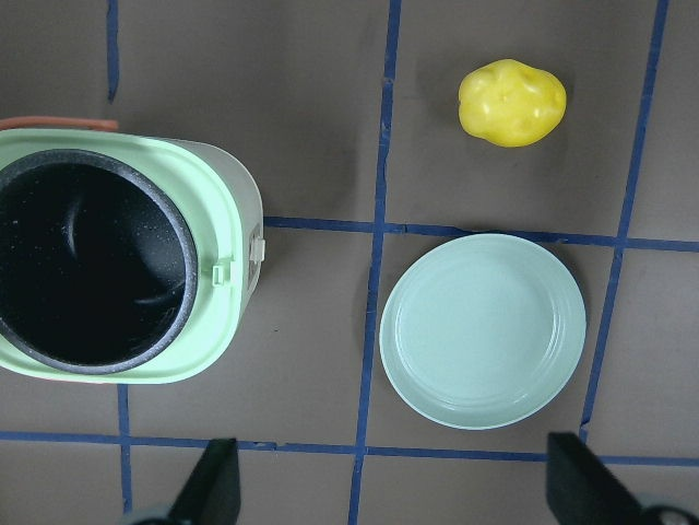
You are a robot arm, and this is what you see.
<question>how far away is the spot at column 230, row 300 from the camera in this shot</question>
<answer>I'd say 0.313 meters.</answer>
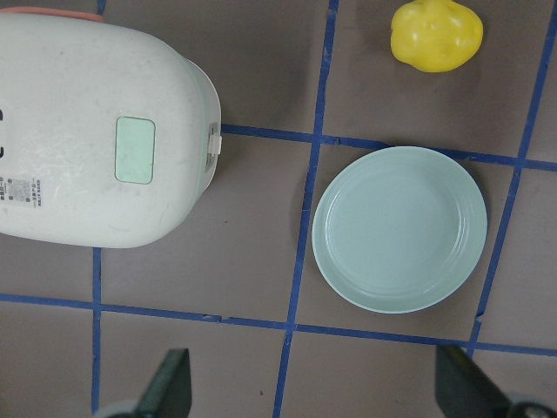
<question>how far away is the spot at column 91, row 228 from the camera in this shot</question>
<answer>I'd say 0.288 meters.</answer>
